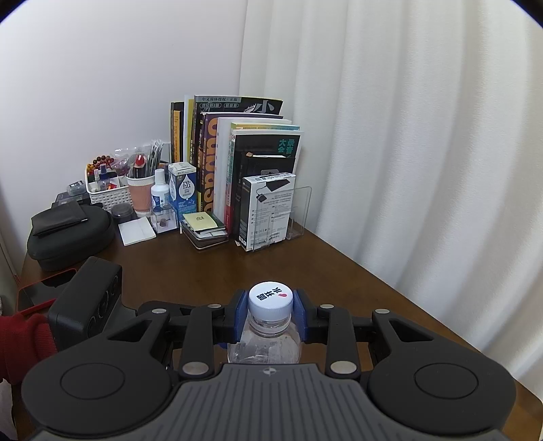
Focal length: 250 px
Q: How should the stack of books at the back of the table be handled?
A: Take one book at a time from the top and keep the rest steady so the stack doesn't topple.
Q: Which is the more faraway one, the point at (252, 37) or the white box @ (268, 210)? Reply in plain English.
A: The point at (252, 37) lies farther out.
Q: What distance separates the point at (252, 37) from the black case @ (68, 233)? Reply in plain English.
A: Close to 72.6 centimetres.
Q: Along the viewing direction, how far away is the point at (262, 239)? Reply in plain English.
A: 51.0 centimetres, roughly.
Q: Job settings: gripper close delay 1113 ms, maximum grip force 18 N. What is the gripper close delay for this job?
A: The gripper close delay is 1113 ms.
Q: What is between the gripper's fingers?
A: A clear bottle with a white cap
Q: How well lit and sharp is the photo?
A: The scene is brightly and evenly lit, and most objects look clear and in focus.
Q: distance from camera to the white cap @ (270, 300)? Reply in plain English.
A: It's about 13.1 centimetres away.
